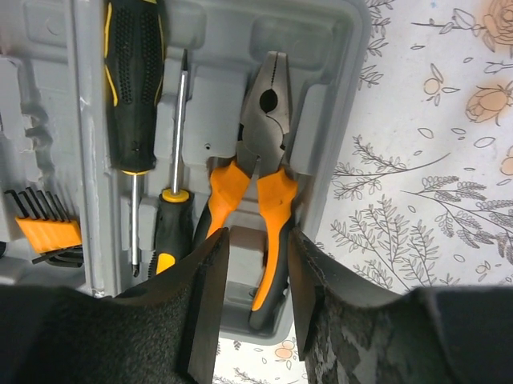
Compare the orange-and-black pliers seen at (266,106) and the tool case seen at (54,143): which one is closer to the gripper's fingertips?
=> orange-and-black pliers
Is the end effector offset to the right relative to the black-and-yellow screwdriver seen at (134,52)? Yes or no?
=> Yes.
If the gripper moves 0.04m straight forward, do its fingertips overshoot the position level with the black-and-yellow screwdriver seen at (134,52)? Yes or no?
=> No.
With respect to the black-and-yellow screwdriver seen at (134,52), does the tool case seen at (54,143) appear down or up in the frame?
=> down
